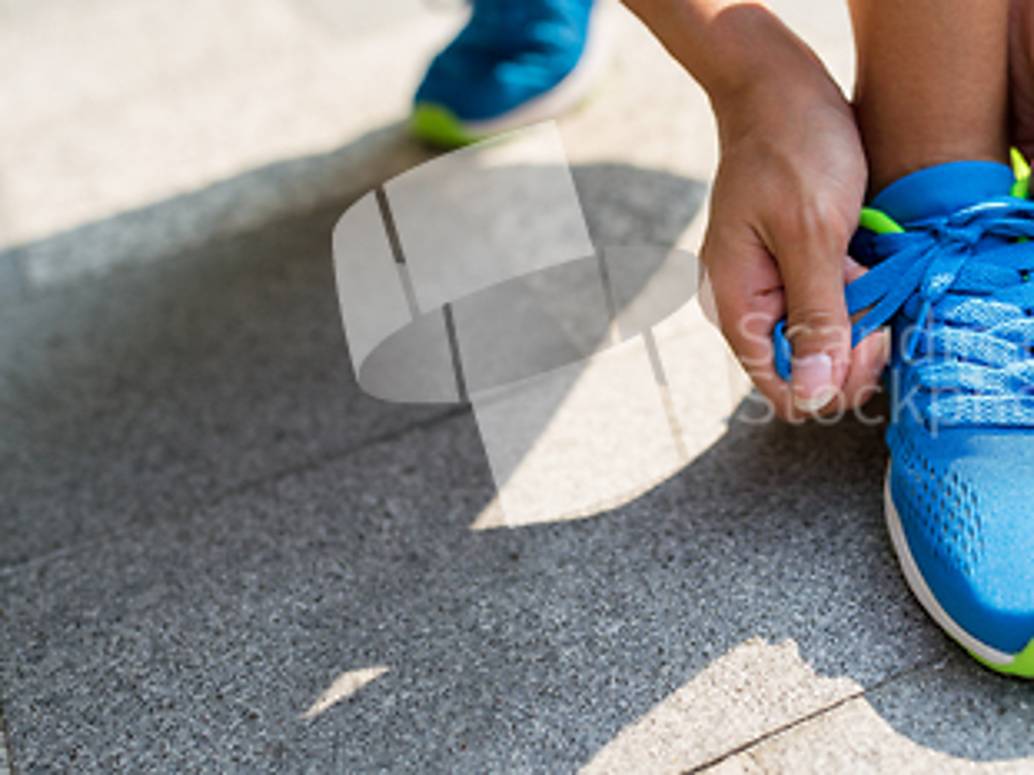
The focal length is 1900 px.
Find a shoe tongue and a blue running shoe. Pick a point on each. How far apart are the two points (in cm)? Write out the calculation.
Shoe tongue: at (942, 191), depth ≈ 73.0 cm
Blue running shoe: at (1015, 424), depth ≈ 69.1 cm
Offset across the image ≈ 9.0 cm
Depth offset = 73.0 - 69.1 = 3.9 cm
Distance = √(offset across the image² + depth offset²) = √(9.0² + 3.9²) = 9.8 cm
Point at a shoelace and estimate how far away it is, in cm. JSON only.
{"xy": [982, 310], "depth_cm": 71.5}
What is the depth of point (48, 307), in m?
0.965
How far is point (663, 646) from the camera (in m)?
0.683
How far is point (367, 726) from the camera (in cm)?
66.6
